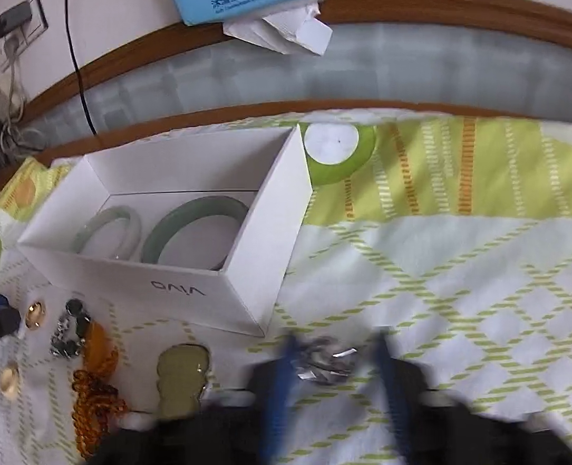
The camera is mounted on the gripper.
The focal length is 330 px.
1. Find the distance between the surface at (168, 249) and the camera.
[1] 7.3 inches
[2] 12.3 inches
[1]
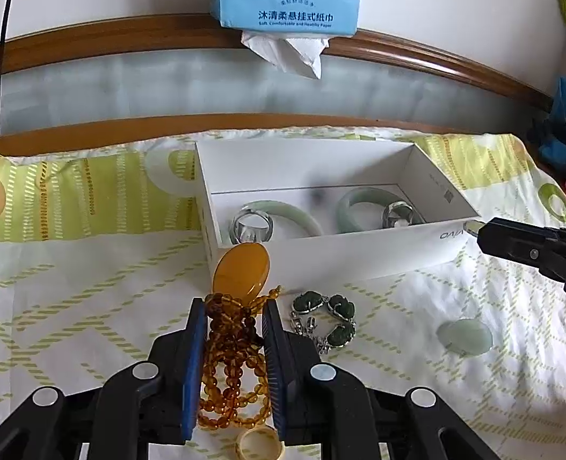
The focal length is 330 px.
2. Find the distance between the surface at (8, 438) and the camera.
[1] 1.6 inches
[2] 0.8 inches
[1]
